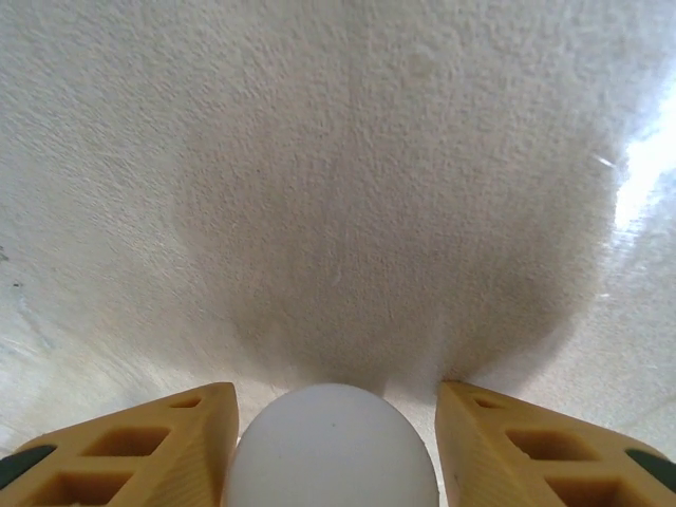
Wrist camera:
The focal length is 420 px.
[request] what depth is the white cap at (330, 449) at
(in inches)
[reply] about 2.7 inches
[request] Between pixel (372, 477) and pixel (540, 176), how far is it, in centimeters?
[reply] about 5.2 centimeters
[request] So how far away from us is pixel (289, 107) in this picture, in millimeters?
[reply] about 49 millimeters
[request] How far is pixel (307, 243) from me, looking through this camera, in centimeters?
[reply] about 6.5 centimeters
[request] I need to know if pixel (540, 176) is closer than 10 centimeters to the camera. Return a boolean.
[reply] true
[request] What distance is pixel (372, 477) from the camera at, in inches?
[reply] about 2.6 inches
